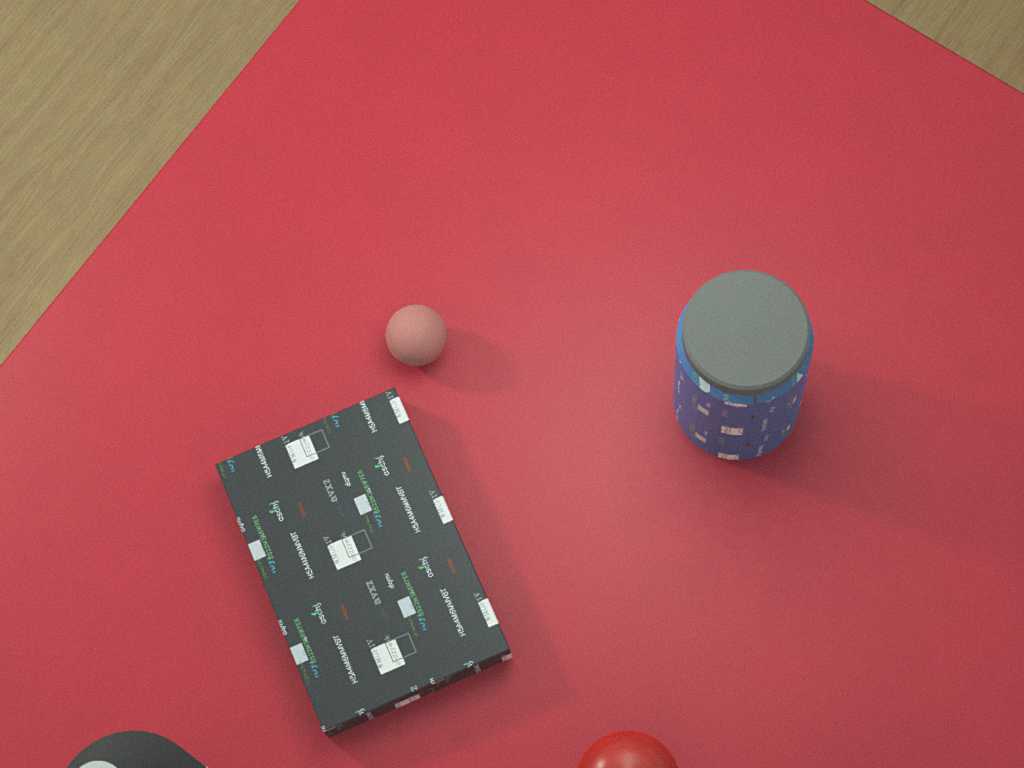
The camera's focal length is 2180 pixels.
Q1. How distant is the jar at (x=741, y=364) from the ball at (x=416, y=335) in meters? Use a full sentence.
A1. Measured point to point, the ball at (x=416, y=335) and the jar at (x=741, y=364) are 0.25 m apart.

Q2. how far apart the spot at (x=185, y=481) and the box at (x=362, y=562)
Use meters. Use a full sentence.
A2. The Euclidean distance from the spot at (x=185, y=481) to the box at (x=362, y=562) measures 0.15 m.

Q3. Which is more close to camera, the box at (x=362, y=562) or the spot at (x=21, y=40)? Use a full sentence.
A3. In this photo, of the box at (x=362, y=562) and the spot at (x=21, y=40), the one closer to the camera is the box at (x=362, y=562).

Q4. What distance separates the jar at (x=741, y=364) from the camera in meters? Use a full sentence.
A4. The jar at (x=741, y=364) appears at a camera distance of 1.37 m.

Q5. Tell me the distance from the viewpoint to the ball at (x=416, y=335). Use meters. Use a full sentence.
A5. The distance between the lens and the ball at (x=416, y=335) is 1.51 m.

